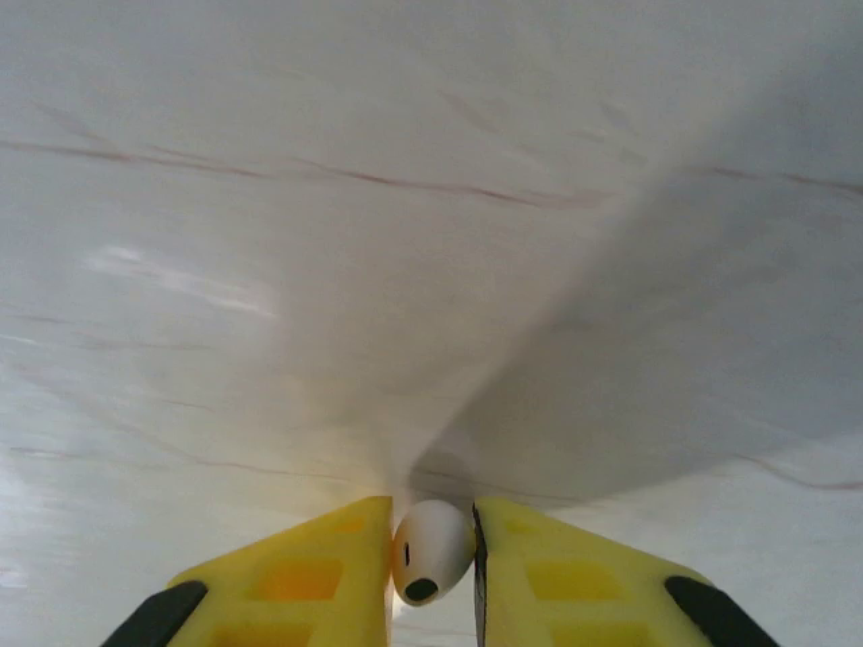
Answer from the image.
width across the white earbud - 1.5 cm
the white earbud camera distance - 8.1 cm
